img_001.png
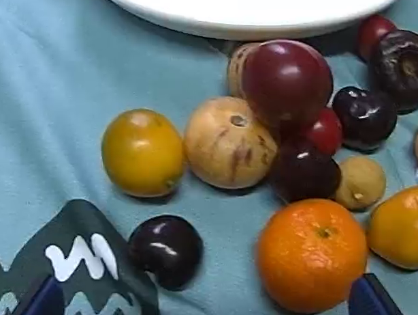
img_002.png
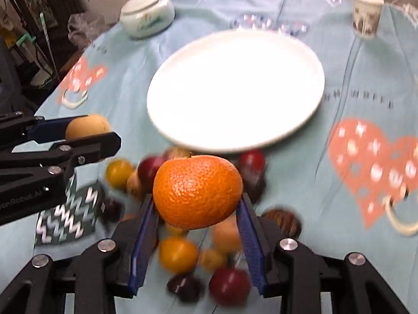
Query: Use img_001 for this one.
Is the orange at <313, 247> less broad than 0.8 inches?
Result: no
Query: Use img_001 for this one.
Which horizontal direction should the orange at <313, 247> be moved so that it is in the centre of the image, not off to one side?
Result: left
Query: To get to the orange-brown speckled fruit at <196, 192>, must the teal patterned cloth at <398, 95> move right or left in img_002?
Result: left
